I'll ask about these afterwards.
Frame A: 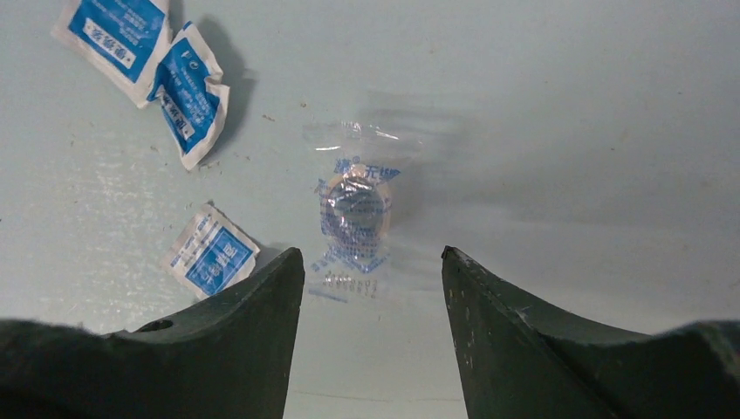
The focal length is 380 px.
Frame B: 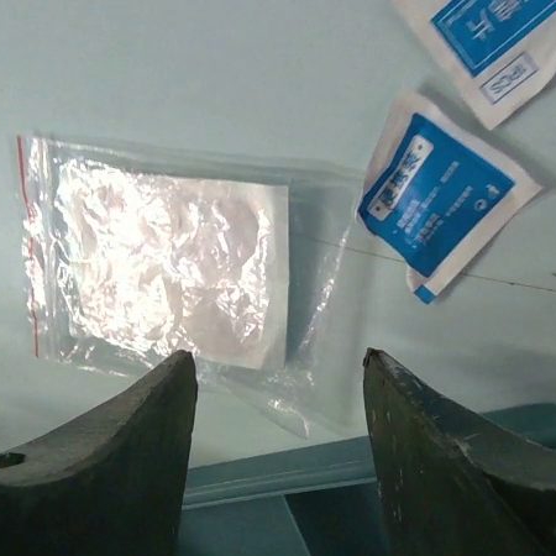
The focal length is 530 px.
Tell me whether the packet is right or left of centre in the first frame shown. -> left
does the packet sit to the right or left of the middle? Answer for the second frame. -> right
